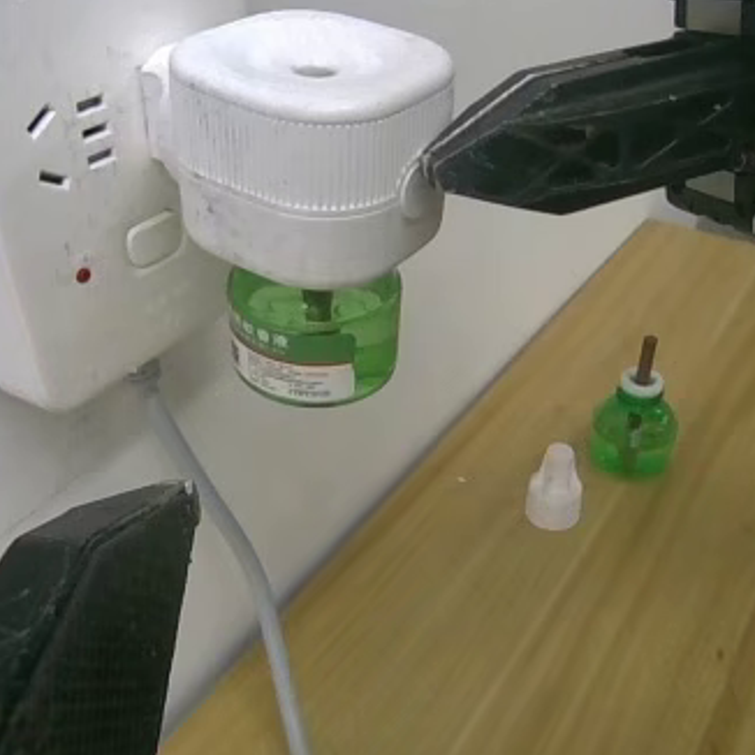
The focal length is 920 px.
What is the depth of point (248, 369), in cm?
22.2
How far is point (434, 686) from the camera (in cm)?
36.6
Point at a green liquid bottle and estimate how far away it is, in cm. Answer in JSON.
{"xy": [316, 334], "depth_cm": 20.8}
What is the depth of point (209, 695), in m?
0.36
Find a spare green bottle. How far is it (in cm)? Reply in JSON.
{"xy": [635, 429], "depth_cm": 44.9}
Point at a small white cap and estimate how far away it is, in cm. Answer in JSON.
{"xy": [554, 487], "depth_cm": 42.3}
